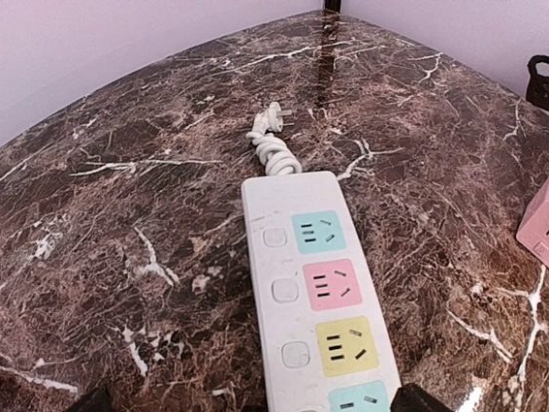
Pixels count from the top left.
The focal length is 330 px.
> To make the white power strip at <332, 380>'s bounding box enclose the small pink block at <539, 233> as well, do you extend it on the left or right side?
right
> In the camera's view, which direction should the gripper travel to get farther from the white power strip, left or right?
left
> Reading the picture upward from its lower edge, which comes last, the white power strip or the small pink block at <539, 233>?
the small pink block
